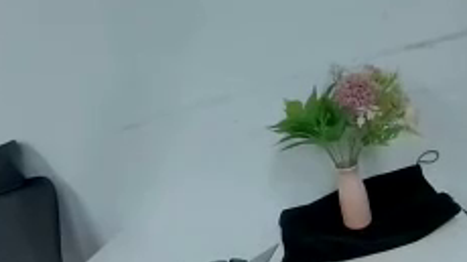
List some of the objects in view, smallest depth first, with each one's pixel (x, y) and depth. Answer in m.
- flower bouquet: [370, 106]; 0.458 m
- pink vase: [352, 193]; 0.550 m

